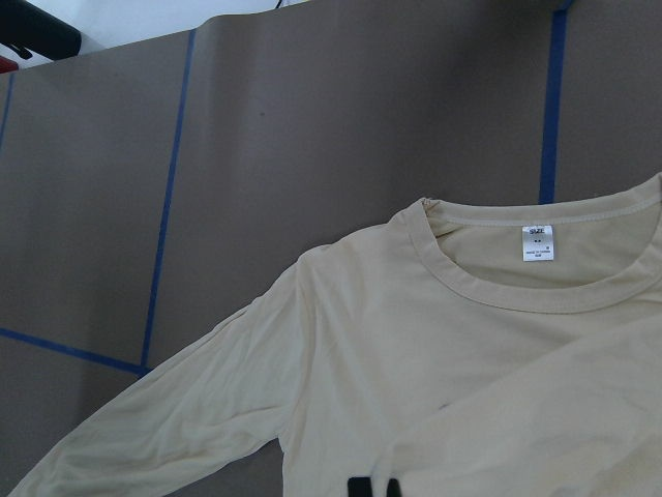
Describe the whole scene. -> A cream long-sleeved top lies spread out on a brownish-grey surface marked with blue lines. Its round neckline has a small white label inside, and one sleeve stretches toward the lower left. Part of a black object and a bit of something red show at the top left corner.
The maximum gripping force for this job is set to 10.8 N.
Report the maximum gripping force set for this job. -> 10.8 N
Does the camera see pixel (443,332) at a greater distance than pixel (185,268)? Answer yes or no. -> No.
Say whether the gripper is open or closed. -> The gripper looks slightly open, with a small gap between its two dark tips.
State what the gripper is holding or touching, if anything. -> The dark gripper tips at the bottom edge appear to be at the cream fabric, but it isn't clear whether they are gripping it.
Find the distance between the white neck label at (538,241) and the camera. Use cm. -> The white neck label at (538,241) sits about 34.9 cm away.
